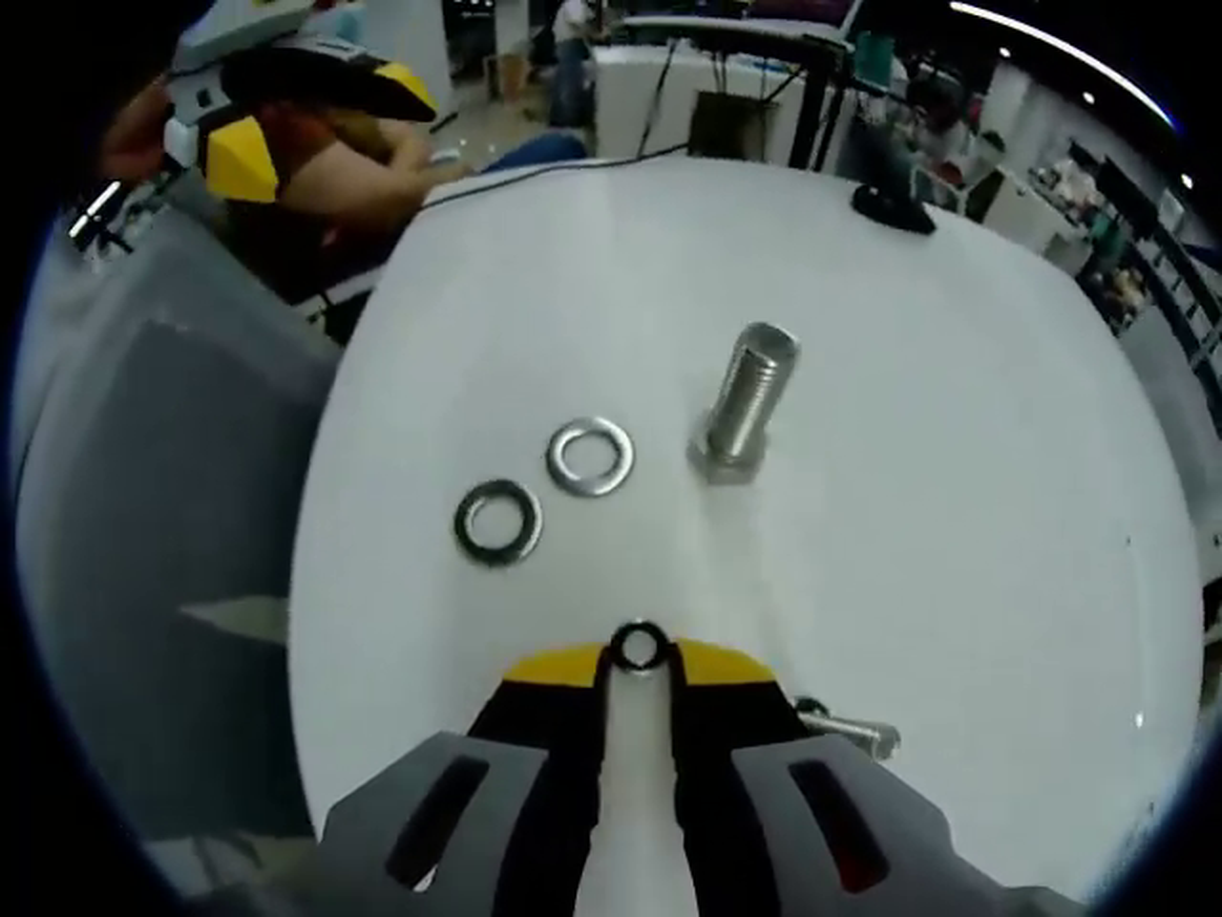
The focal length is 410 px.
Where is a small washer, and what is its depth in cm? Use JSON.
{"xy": [600, 486], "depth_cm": 15.8}
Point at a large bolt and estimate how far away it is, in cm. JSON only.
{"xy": [728, 447], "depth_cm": 14.5}
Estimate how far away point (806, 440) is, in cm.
16.8
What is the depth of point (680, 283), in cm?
21.8
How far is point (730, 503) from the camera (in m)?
0.15
